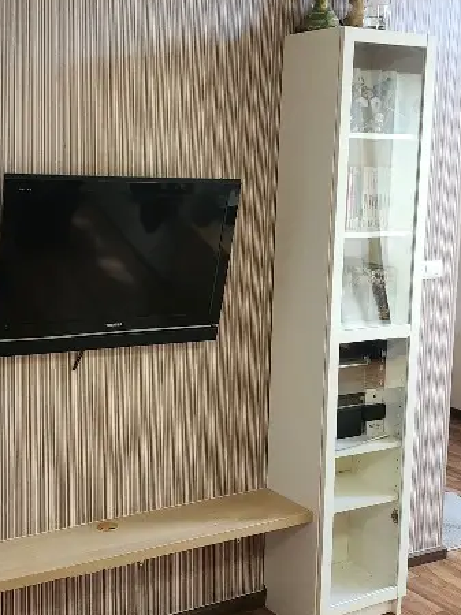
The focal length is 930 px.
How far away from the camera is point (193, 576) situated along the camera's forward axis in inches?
139

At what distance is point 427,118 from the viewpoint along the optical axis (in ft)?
11.4

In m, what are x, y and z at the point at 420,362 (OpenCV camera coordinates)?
(0.81, 0.23, 4.08)

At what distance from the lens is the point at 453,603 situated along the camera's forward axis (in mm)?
3887

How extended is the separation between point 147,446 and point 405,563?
45.8 inches

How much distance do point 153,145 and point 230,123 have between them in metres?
0.34

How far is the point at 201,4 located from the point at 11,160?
92 cm

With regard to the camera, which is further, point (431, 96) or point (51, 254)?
point (431, 96)

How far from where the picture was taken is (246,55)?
336 cm

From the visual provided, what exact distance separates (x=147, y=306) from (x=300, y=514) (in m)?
0.96

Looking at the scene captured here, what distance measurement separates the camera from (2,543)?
3.00 metres

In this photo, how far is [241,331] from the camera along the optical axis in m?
3.51

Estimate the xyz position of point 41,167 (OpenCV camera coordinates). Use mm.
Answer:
(-608, -452, 2933)

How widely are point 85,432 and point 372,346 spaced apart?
3.73ft

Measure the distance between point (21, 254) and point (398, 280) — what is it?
1.49 m

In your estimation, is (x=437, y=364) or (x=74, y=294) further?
(x=437, y=364)

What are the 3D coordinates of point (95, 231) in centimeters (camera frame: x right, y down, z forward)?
(-43, -24, 292)

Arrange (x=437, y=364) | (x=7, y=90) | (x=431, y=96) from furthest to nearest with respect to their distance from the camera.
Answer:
(x=437, y=364) > (x=431, y=96) > (x=7, y=90)

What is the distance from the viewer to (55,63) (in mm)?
2920

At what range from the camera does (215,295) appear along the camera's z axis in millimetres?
3299

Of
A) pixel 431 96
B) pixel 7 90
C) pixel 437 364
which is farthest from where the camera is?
pixel 437 364

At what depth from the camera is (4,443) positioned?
9.82ft

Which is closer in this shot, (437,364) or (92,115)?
(92,115)
